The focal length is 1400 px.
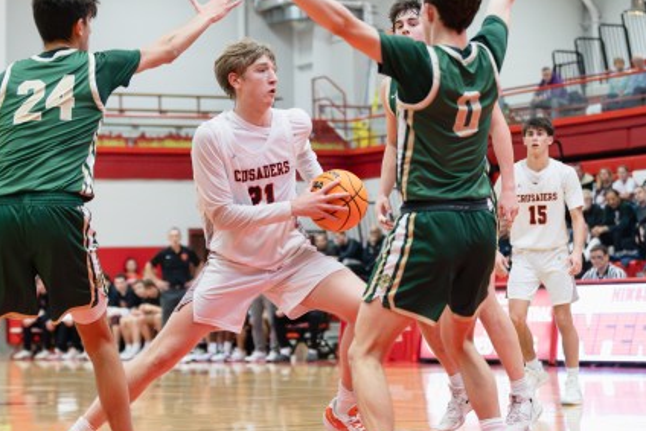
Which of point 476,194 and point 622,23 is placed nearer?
point 476,194

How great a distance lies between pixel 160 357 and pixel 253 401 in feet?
18.0

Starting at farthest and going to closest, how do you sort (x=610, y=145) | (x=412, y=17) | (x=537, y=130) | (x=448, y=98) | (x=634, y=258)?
(x=610, y=145) → (x=634, y=258) → (x=537, y=130) → (x=412, y=17) → (x=448, y=98)

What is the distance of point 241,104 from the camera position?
21.5 feet

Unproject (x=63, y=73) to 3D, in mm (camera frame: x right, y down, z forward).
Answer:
(-1043, -569, 5615)

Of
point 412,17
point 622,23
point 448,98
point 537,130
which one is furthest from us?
point 622,23

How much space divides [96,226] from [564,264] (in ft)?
59.3

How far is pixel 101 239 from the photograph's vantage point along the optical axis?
1090 inches

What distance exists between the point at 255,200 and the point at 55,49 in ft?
4.17

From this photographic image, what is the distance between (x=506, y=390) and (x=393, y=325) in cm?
683

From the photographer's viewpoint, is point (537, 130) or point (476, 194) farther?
point (537, 130)

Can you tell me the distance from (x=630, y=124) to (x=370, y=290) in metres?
18.4

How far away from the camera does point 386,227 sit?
6587 millimetres

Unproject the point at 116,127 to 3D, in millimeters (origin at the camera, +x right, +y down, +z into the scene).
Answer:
(-4242, -1816, 28759)

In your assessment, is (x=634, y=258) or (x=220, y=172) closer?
(x=220, y=172)

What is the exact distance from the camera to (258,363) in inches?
767

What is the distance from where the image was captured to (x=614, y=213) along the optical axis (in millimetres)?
19263

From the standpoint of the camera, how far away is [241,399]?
39.6 feet

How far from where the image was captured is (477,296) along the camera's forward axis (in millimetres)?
5596

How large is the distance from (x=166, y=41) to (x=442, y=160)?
1270 millimetres

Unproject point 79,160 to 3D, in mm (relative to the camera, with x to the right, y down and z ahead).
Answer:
(-973, -219, 5600)

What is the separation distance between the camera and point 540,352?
16.3 m

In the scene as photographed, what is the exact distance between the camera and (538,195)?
1061 centimetres
